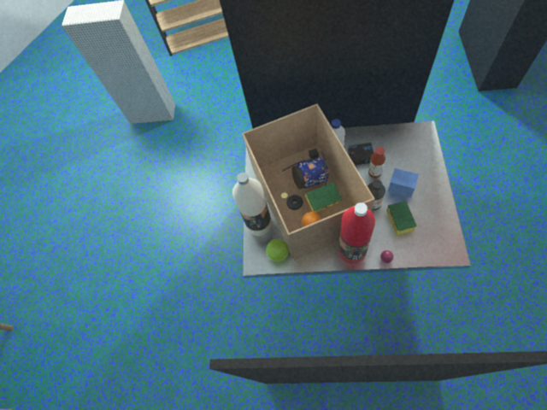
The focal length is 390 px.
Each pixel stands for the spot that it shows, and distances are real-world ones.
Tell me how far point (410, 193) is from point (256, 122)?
762mm

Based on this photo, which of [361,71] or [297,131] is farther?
[361,71]

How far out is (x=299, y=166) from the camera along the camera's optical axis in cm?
125.1

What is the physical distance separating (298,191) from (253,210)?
27.5 cm

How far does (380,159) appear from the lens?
1.251 meters

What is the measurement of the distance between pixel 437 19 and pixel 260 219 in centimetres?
87.1

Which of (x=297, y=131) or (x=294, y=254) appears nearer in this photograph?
(x=294, y=254)

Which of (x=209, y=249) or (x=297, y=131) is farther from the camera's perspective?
(x=209, y=249)

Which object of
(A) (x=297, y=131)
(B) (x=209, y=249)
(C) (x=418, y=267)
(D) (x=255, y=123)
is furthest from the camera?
(B) (x=209, y=249)

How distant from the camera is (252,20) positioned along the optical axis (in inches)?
49.37

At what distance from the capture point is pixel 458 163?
202.8 cm

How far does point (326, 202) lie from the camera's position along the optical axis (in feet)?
4.035

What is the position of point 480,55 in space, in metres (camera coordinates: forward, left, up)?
(2.155, -1.156, 0.836)

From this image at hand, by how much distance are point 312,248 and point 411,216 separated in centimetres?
33.2

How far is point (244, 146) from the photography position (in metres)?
2.234

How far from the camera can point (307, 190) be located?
135.2cm

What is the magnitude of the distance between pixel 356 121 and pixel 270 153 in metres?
0.555

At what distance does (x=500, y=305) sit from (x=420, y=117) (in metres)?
1.069

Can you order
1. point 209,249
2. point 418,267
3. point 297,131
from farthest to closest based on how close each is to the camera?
point 209,249
point 297,131
point 418,267

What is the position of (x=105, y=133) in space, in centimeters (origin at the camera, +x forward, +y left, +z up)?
(239.8, 104.2, 44.3)

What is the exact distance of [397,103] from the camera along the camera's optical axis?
1.619m

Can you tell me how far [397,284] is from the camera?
1784 mm

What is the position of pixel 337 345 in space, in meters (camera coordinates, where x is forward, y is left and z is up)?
(1.697, -0.280, -0.617)
